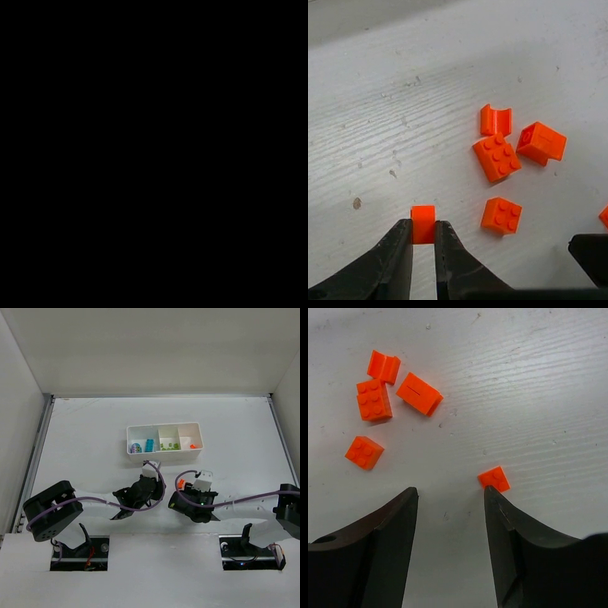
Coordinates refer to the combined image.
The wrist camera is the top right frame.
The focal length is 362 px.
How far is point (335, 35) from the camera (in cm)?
19.4
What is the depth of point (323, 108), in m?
0.185
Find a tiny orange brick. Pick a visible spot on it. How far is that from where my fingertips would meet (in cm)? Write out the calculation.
Where the fingertips would meet: pixel (429, 228), depth ≈ 14.9 cm
Tiny orange brick: pixel (424, 223), depth ≈ 15.4 cm
Ahead = object depth − fingertip depth = 15.4 − 14.9 = 0.5 cm
Right of the fingertips ≈ -0.2 cm
Down from the fingertips ≈ -0.1 cm
Straight-line distance = √(ahead² + right² + down²) = √(0.5² + (-0.2)² + (-0.1)²) = 0.5 cm
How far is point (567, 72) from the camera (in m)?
0.246
